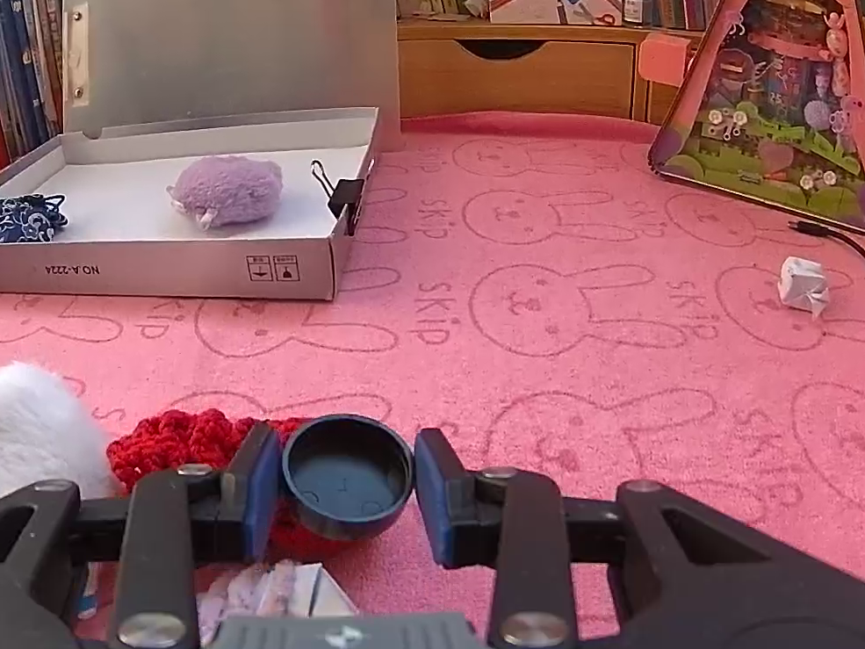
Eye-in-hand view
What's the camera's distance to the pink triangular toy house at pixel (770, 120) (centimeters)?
36.7 centimeters, roughly.
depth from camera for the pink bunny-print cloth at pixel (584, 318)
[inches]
11.8 inches from the camera.
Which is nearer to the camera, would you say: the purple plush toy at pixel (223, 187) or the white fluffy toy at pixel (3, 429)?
It looks like the white fluffy toy is nearer.
